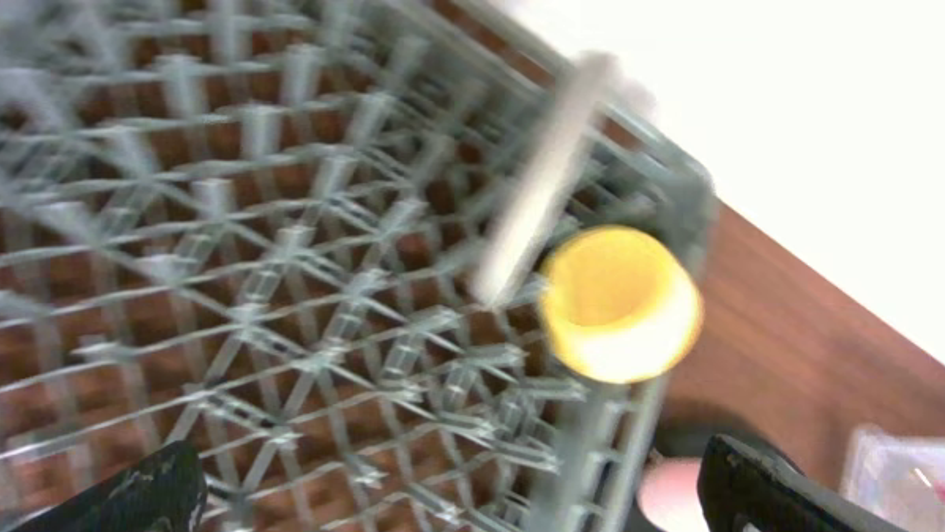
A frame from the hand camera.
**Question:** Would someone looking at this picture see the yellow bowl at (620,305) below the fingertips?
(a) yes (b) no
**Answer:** b

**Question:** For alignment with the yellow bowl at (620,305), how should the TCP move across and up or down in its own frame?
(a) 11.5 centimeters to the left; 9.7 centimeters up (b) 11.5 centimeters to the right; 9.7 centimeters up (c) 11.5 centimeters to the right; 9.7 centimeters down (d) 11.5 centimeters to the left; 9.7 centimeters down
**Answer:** c

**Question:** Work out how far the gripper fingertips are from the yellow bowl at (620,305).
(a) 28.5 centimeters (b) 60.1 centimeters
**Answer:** a

